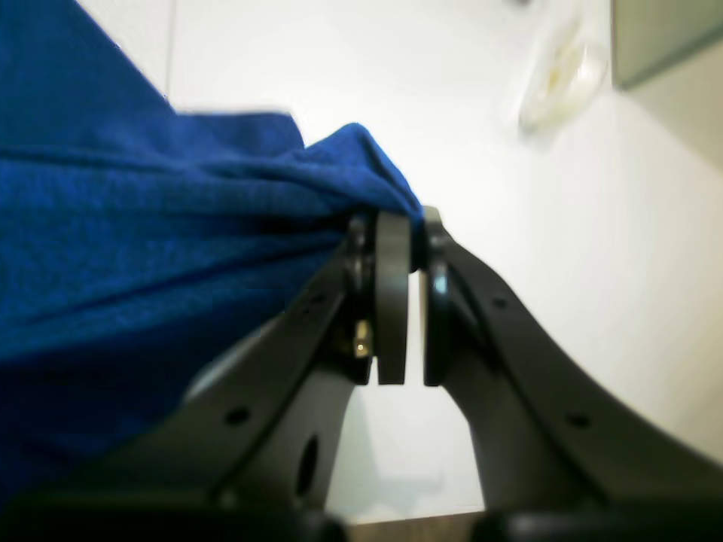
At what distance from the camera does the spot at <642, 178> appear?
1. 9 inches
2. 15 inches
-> 2
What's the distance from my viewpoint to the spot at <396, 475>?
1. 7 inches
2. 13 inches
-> 2
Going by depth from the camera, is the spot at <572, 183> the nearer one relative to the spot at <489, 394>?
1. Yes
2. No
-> 2
